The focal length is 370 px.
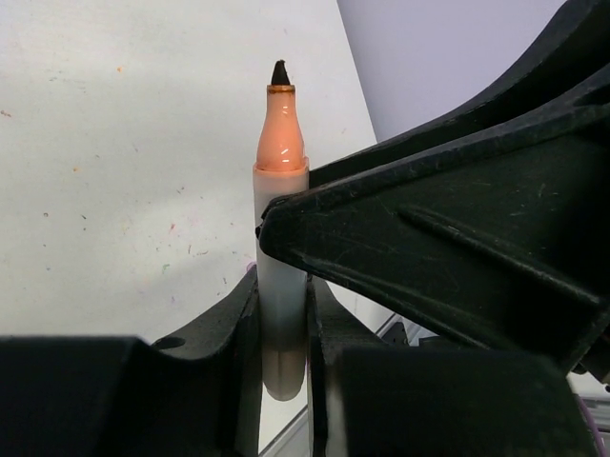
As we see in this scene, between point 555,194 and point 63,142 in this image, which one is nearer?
point 555,194

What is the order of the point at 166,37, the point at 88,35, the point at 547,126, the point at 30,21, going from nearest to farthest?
1. the point at 547,126
2. the point at 30,21
3. the point at 88,35
4. the point at 166,37

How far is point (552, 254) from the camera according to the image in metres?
0.088

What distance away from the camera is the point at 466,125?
4.26 inches

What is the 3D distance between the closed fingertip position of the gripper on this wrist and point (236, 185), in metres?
0.294

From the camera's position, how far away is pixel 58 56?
29.8cm

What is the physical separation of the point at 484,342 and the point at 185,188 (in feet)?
1.080

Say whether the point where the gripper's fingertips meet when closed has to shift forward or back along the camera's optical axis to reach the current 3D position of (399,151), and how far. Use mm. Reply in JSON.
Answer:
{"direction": "back", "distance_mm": 39}

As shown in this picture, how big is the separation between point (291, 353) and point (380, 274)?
0.063 m

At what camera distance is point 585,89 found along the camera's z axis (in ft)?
0.263

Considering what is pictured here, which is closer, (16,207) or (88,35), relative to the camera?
(16,207)

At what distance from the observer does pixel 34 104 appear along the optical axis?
27.8cm

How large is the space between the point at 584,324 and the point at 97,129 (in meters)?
0.347

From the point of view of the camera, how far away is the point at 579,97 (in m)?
0.079

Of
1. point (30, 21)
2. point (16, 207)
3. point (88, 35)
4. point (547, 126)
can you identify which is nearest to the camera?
point (547, 126)

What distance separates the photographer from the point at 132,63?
350 millimetres

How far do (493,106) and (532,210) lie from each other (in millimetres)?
38

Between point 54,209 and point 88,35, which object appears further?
point 88,35

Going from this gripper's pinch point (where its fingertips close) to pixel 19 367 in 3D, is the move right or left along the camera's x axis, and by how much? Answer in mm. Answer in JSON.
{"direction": "left", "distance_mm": 20}

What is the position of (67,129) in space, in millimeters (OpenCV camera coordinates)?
(-188, -80, 293)

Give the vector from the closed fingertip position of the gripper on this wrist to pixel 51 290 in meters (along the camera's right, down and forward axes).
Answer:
(-0.175, 0.025, 0.116)

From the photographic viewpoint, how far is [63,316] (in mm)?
269

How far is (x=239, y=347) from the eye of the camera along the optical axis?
0.071 meters

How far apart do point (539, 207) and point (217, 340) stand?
78 millimetres

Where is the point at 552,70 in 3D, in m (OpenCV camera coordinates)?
(0.070, -0.045, 0.104)

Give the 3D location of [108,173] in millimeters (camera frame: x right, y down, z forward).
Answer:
(-165, -48, 313)

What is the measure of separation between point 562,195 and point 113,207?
1.036ft
